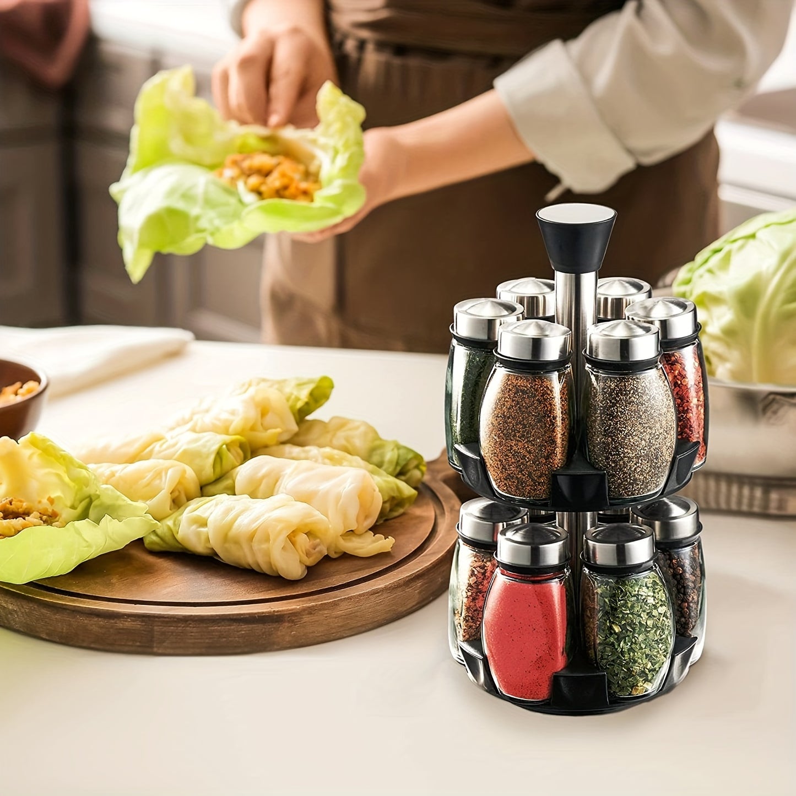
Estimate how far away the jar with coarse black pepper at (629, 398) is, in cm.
112.7
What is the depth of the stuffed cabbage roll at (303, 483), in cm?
131.1
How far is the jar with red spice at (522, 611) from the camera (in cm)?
113.4
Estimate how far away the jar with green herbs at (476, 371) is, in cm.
117.1
